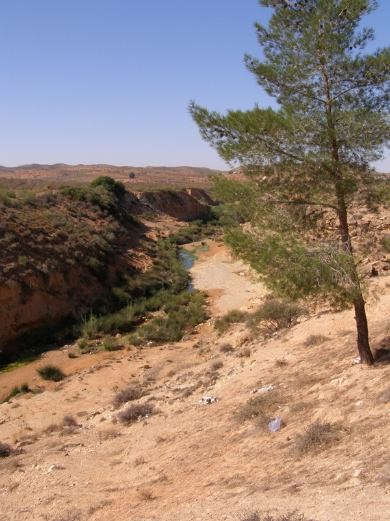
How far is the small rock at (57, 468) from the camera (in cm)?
757.0
